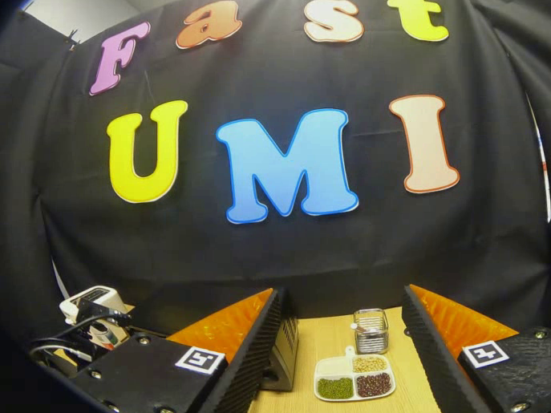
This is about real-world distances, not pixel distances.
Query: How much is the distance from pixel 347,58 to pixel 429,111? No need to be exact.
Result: about 29 cm
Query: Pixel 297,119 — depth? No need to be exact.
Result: about 62 cm
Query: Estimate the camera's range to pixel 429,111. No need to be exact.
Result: about 56 cm
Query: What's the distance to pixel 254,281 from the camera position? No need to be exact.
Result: about 68 cm
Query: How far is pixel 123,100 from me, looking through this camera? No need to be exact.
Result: about 68 cm
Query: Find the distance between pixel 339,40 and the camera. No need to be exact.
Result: about 59 cm
